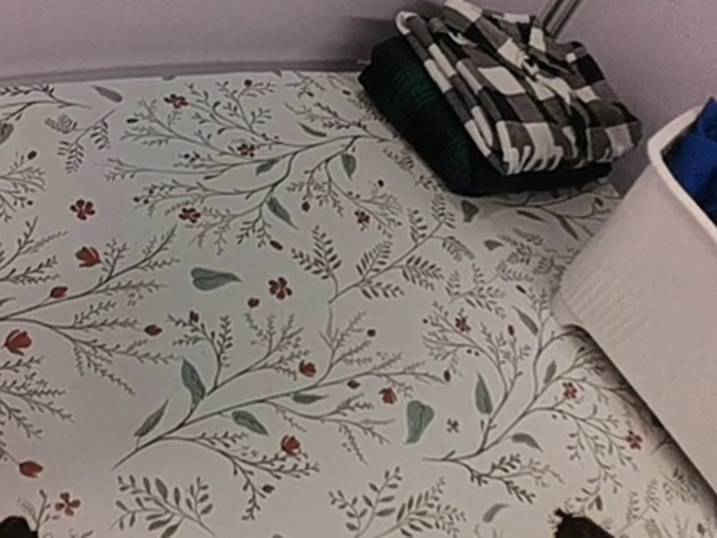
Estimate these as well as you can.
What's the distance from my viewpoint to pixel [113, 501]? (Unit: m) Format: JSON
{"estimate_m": 0.268}
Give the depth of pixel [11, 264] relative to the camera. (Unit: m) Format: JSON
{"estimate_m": 0.319}
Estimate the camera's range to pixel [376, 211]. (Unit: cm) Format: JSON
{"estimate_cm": 48.2}
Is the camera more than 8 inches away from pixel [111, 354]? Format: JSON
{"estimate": true}
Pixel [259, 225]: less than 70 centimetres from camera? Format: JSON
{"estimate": true}
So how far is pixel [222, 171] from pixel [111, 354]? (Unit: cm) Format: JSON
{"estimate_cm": 17.7}
